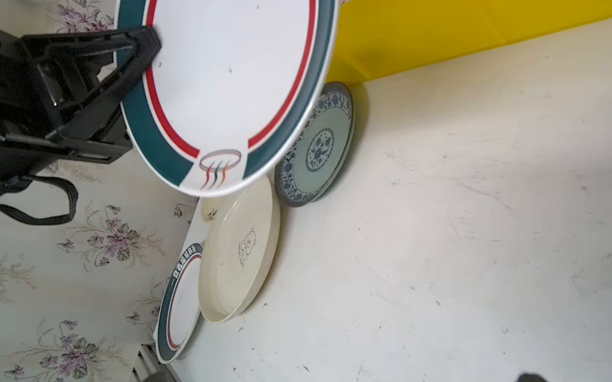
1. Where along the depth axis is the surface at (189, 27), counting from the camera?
~9.0 in
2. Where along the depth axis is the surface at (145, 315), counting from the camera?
~30.2 in
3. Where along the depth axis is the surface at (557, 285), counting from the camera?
~7.2 in
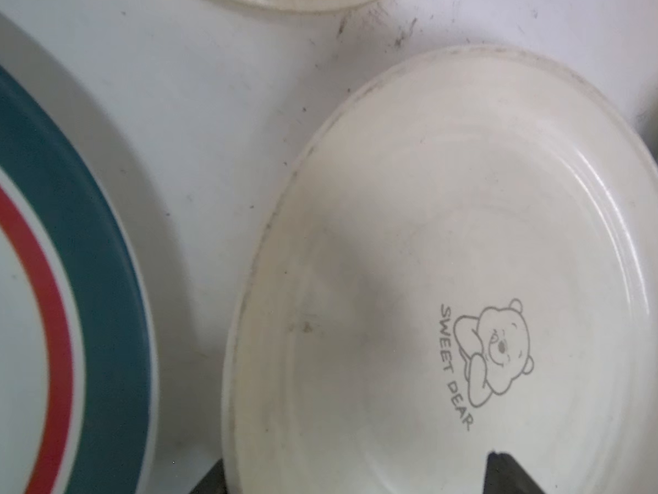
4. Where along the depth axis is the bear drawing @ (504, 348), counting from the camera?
~5.2 in
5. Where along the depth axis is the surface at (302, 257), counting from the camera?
~4.3 in
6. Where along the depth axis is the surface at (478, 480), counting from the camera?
~5.0 in
